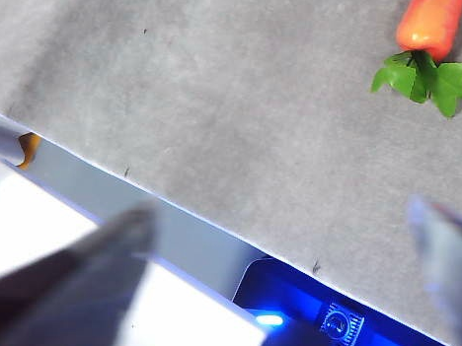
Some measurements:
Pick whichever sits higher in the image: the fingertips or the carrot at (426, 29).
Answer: the carrot at (426, 29)
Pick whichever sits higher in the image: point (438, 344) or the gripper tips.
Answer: the gripper tips
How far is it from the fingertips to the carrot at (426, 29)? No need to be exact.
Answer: approx 0.23m
